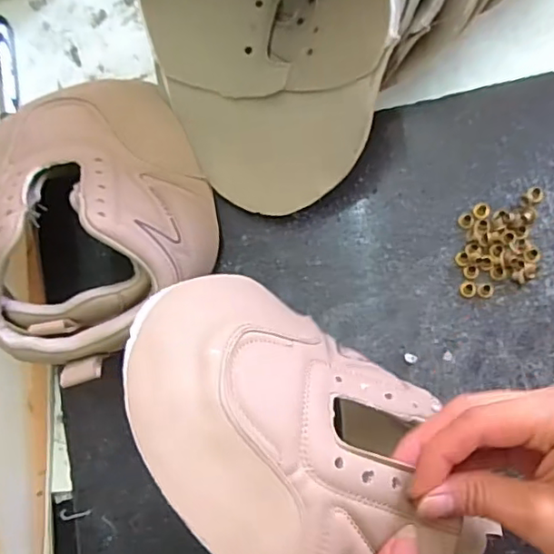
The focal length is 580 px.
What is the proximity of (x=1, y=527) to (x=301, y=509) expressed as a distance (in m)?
0.268

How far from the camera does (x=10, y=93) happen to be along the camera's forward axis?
45.4 centimetres

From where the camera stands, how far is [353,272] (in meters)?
0.380

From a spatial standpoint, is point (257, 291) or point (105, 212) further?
point (105, 212)

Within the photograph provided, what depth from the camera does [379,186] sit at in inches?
15.25

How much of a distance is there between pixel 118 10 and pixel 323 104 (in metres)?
0.202

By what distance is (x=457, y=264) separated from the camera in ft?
1.199

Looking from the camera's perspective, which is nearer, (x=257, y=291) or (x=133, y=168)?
(x=257, y=291)

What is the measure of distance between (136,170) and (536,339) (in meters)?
0.265

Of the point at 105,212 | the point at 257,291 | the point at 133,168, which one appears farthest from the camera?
the point at 133,168

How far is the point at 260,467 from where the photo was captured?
0.730 feet

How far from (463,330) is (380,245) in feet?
0.247

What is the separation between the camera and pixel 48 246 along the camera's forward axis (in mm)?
413

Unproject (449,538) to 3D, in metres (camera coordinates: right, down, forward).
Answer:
(0.078, 0.118, 0.248)

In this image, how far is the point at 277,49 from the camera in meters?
0.392

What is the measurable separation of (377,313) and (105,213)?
174 millimetres

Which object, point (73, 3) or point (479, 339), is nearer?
point (479, 339)

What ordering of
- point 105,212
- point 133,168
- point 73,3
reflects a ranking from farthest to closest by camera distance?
point 73,3 → point 133,168 → point 105,212

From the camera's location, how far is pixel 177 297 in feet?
0.823

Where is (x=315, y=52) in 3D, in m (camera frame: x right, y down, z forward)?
(0.024, -0.131, 0.364)

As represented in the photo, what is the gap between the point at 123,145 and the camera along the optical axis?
37.6 centimetres

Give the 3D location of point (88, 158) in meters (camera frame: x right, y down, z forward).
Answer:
(-0.113, -0.069, 0.366)

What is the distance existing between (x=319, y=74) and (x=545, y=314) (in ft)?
0.656
